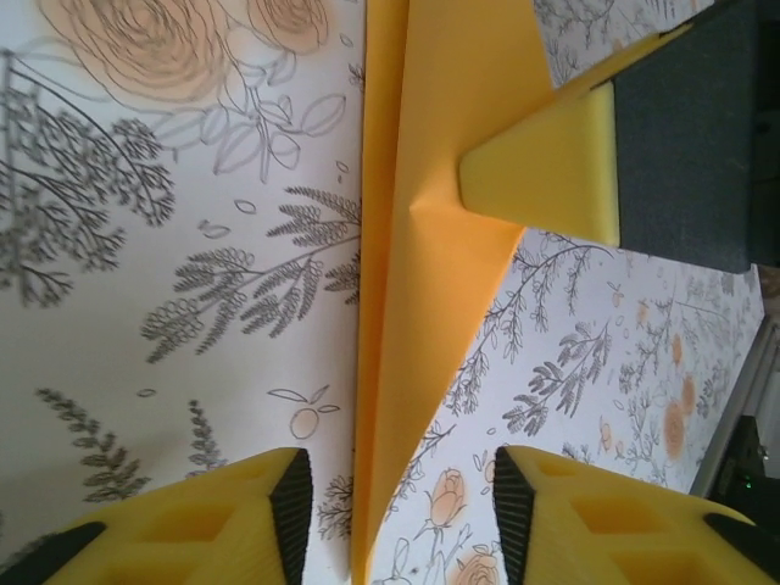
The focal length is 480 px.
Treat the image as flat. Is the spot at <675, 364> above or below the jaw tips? Above.
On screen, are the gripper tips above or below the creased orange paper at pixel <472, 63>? Below.
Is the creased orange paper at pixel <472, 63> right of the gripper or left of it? Right.
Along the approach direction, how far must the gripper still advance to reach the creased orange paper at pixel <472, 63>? ~6.9cm.
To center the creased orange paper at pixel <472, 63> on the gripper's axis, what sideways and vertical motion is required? 1.8cm to the right; 7.2cm up.
